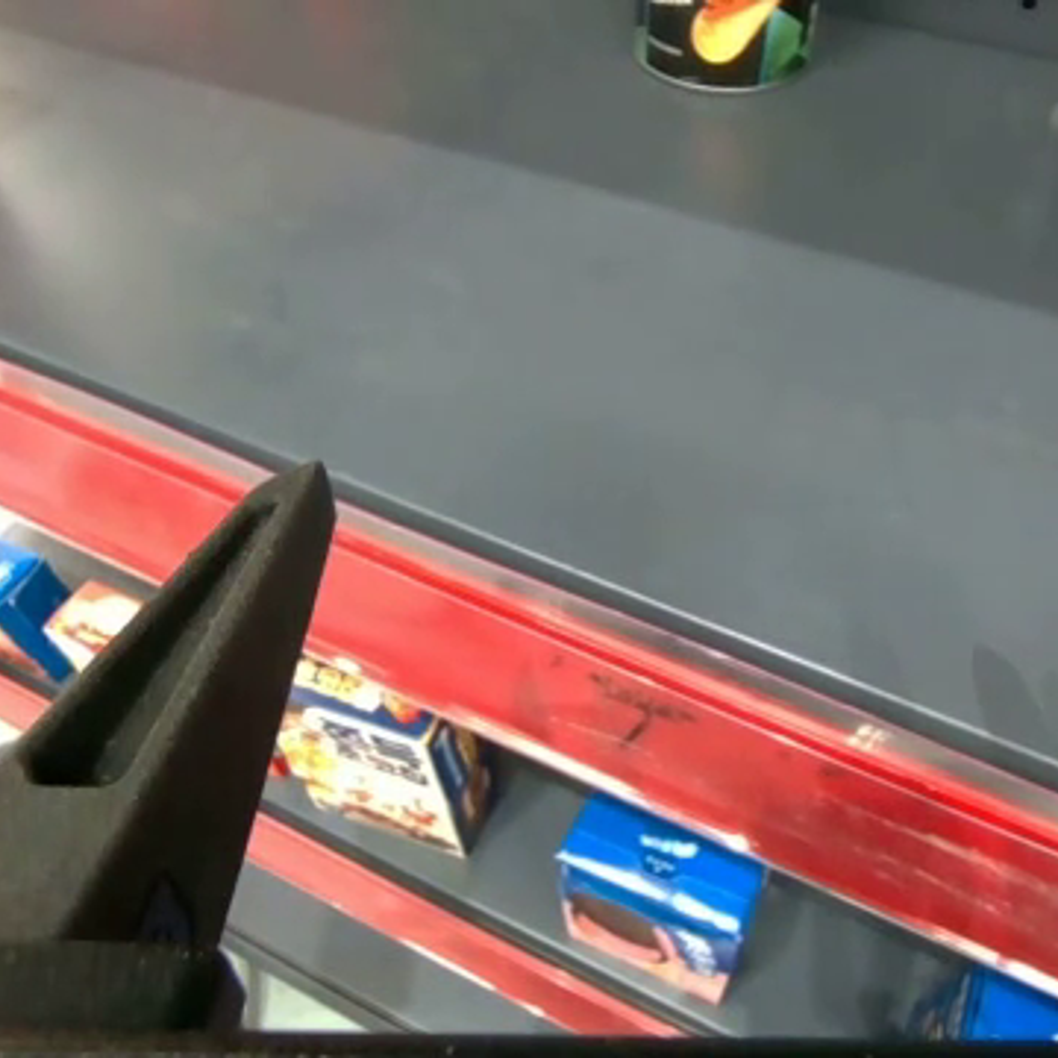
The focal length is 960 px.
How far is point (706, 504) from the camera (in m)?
0.21
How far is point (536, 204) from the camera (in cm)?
27.1
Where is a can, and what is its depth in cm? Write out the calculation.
Position in the image: (724, 45)
Opposite edges: (639, 45), (809, 45)
Size in pixels = 809 − 639 = 170 px
Real size ≈ 5.9 cm
Distance from the camera = focal length × real size / size in pixels = 960 × 5.9 / 170 = 33.3 cm
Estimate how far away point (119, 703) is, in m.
0.08
